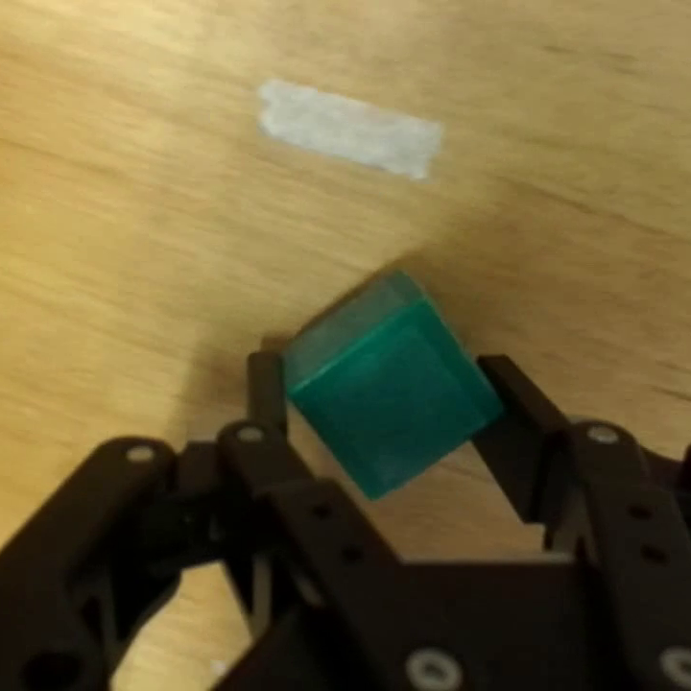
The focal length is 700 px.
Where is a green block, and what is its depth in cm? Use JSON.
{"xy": [394, 399], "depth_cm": 14.7}
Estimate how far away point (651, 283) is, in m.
0.160
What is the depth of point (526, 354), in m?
0.170
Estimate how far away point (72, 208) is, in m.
0.177
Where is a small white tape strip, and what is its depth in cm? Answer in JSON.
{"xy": [344, 128], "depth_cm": 16.0}
